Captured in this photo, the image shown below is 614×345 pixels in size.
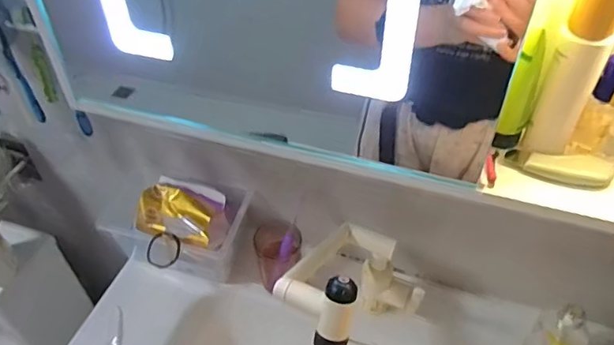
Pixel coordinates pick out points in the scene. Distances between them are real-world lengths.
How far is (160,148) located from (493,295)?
594mm

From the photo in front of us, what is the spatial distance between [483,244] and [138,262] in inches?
21.27

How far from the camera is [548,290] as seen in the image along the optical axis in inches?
31.35

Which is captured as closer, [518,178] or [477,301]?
[518,178]

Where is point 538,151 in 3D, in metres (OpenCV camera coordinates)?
(0.218, -0.018, 0.507)

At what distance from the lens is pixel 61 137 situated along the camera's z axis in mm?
1003

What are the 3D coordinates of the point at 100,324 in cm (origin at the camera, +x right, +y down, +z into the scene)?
(-31.2, 23.0, 76.3)

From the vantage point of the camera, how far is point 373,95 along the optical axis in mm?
457

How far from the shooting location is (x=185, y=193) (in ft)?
2.55

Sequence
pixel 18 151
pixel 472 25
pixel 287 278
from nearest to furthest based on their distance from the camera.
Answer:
pixel 287 278 < pixel 472 25 < pixel 18 151

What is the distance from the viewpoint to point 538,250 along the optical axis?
80.0 centimetres

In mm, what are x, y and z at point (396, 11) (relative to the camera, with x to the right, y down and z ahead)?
(66, -120, 402)

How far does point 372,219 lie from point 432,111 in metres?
0.23

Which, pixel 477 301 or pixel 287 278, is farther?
pixel 477 301

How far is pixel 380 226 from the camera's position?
2.673 feet

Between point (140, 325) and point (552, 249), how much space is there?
2.067 ft

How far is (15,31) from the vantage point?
24.77 inches

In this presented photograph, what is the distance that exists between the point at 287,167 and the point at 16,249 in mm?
536

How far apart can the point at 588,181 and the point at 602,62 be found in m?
0.11

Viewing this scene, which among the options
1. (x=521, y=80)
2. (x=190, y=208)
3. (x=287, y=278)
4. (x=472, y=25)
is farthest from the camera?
(x=190, y=208)

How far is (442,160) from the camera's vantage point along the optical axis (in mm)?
969

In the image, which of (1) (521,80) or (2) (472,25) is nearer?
(1) (521,80)

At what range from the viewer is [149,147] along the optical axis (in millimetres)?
892
